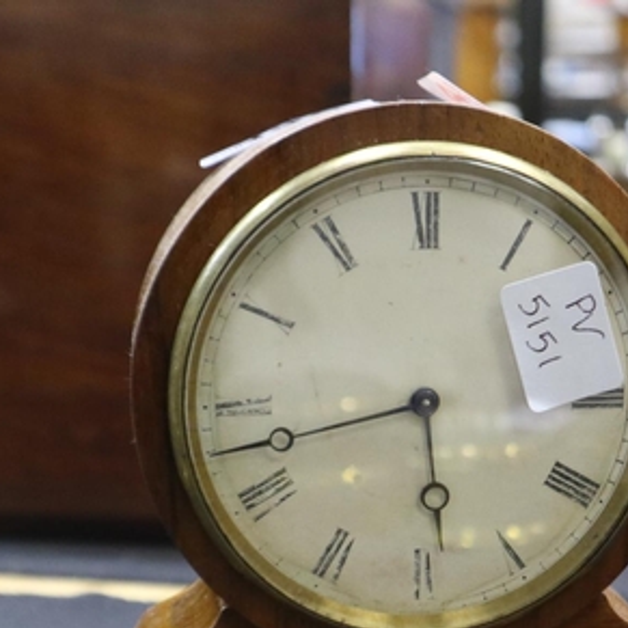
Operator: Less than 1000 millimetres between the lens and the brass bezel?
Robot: Yes
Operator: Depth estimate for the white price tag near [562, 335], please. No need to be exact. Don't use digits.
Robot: Six hundred twenty millimetres
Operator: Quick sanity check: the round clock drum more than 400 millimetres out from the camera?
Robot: Yes
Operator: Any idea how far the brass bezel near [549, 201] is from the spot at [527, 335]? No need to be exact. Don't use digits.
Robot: Thirty-eight millimetres
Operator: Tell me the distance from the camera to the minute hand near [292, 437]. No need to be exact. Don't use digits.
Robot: Six hundred eighteen millimetres
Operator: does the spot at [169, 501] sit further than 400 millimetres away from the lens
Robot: Yes
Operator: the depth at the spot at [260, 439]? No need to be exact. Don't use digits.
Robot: Six hundred seventeen millimetres
